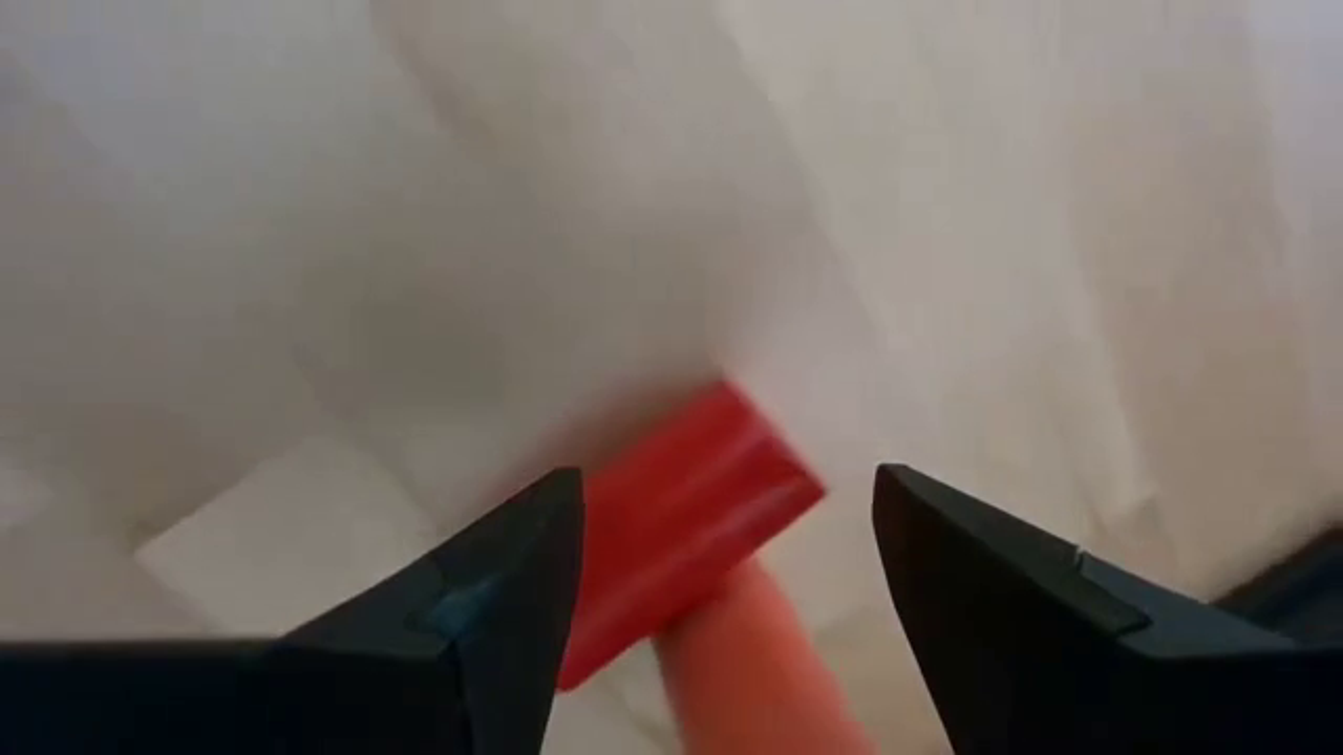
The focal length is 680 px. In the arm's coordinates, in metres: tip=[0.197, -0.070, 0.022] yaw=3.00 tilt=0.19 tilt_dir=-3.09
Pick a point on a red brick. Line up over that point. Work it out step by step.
Red brick: pixel (676, 521)
Going straight down, the gripper lands at: (699, 453)
Gap right in the image ≈ -0.006 m
Gap up in the image ≈ -0.011 m
Image right, in the arm's axes = (cos(yaw), sin(yaw)) = (cos(3.00), sin(3.00)) = (-0.990, 0.141)
Image up, in the arm's axes = (-sin(yaw), cos(yaw)) = (-0.141, -0.990)
Move = gap right · image right + gap up · image up = -0.006 · (-0.990, 0.141) + (-0.011) · (-0.141, -0.990) = (0.007, 0.010) m
Goal = tip + move = (0.197, -0.070) + (0.007, 0.010) = (0.204, -0.060) m
Distance to move = √(0.007² + 0.010²) = 0.012 m
Lined up to begin with (within 0.02 m)? 0.012 < 0.02, so yes
